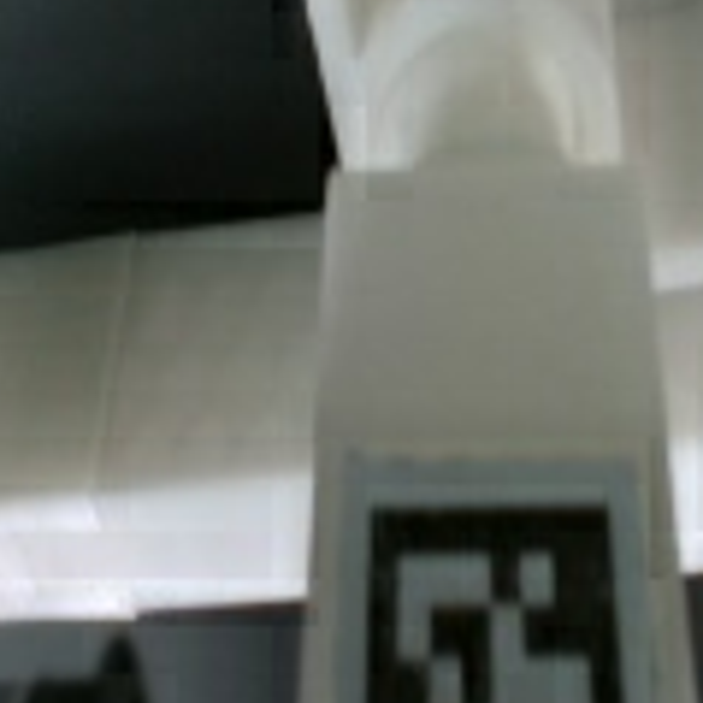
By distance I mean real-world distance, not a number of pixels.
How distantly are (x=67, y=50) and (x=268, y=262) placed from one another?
3.7 cm

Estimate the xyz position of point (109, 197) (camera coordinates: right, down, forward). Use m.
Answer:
(-0.041, -0.015, 0.163)

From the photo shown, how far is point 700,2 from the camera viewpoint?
5.16 inches

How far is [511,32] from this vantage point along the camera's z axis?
90 mm

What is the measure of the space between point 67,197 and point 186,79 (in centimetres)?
2.8

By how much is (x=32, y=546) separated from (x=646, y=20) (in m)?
0.106

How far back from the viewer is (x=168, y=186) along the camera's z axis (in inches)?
6.34

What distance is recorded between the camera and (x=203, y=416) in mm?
150

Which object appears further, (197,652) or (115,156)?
(197,652)

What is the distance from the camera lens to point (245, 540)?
151 millimetres

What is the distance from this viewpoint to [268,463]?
14.5 centimetres

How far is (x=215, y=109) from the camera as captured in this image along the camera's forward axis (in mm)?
152

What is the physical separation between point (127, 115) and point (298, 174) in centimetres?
2.8

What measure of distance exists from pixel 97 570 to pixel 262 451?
0.032m

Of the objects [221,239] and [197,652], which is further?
[197,652]

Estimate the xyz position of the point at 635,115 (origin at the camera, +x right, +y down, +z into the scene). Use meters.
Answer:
(0.040, -0.019, 0.128)

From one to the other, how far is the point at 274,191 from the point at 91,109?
0.030 metres

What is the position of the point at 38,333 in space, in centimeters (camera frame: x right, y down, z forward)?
(-5.3, -0.2, 16.3)

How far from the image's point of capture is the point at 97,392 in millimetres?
156

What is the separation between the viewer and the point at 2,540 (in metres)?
0.156
